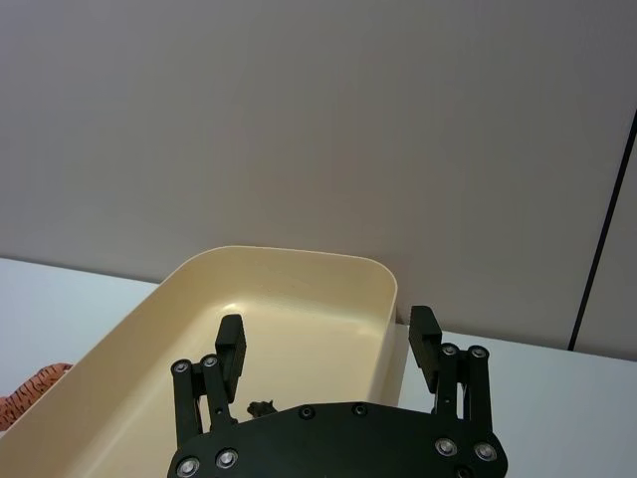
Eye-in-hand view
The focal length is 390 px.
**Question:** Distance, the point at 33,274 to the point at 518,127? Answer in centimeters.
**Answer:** about 69.8 cm

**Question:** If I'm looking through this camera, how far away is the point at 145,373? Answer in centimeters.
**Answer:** about 40.0 cm

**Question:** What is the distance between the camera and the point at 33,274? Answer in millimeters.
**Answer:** about 614 mm

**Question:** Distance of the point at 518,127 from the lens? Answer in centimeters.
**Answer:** about 29.7 cm

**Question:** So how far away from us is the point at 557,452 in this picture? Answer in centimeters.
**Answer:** about 30.6 cm

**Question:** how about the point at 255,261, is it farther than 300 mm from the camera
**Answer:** yep

